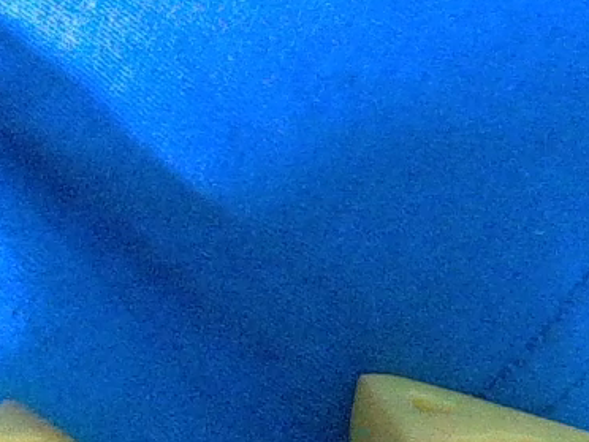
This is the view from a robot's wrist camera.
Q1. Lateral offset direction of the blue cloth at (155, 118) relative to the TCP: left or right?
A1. Left, I think.

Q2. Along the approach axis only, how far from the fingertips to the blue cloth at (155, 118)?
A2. About 0.7 centimetres, forward only.

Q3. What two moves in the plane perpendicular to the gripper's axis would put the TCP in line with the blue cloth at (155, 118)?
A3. Go 1.1 centimetres to the left and 4.3 centimetres up.

